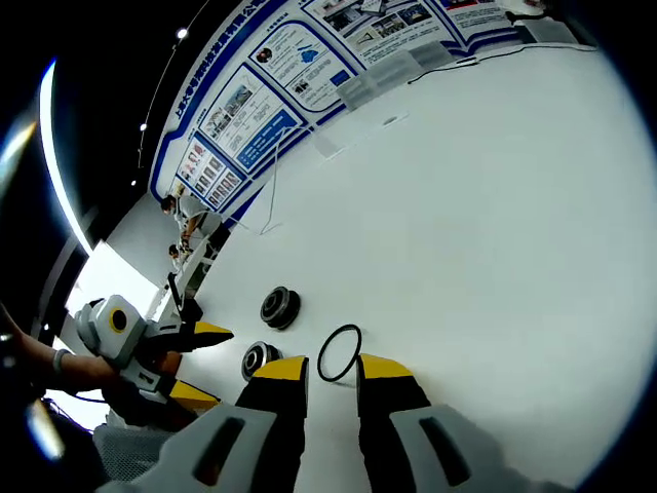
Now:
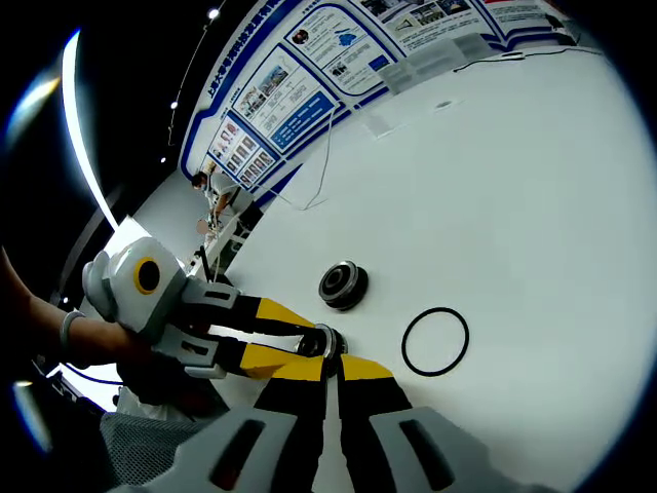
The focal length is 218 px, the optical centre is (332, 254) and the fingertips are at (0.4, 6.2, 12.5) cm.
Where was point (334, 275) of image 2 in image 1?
[270, 299]
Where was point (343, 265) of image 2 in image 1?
[277, 290]
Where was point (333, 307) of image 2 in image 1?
[272, 327]
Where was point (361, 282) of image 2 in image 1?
[293, 304]
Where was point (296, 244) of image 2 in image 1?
[250, 270]
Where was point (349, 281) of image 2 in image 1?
[281, 304]
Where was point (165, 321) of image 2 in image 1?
[132, 354]
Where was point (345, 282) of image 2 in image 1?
[278, 305]
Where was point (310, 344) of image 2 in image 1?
[251, 359]
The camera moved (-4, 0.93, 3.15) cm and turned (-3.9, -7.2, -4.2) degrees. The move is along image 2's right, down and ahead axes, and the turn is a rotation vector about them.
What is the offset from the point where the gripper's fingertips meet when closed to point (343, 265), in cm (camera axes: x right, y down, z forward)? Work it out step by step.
Same point in image 1: (277, 290)
Lens distortion: small
With the camera's turn undone = (277, 290) rotated by (3.9, 7.2, 4.2) degrees = (304, 271)
Disparity in x = 304 - 343 = -39 px
Pixels from centre = 304 - 332 = -28 px
Depth = (focal length · move right - pixels from centre · move ahead) / disparity = (218 · (-4) - (-28) · 3.15) / (-39) = (-872 - (-88.2)) / (-39) = -783.8 / (-39) = 20.1 cm
Right of the camera = (x - centre x) · depth / focal length = (343 - 332) · 20.1 / 218 = 1.0 cm
Down from the camera = (y - centre y) · depth / focal length = (265 - 254) · 20.1 / 218 = 1.0 cm
From the fingertips = (right, down, depth) - fingertips = (1.0, 1.0, 20.1) - (0.4, 6.2, 12.5) = (0.6, -5.2, 7.6) cm
Would closing now pinch that exact spot? no
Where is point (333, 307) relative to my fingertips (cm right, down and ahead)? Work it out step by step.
Same point in image 1: (272, 327)
Lens distortion: too large to triangulate
Depth ≈ 18.5 cm
Right of the camera = (x - centre x) · depth / focal length = (333 - 332) · 18.5 / 218 = 0.1 cm
Down from the camera = (y - centre y) · depth / focal length = (307 - 254) · 18.5 / 218 = 4.5 cm
From the fingertips = (right, down, depth) - fingertips = (0.1, 4.5, 18.5) - (0.4, 6.2, 12.5) = (-0.3, -1.7, 6.0) cm
Would closing now pinch that exact spot? no
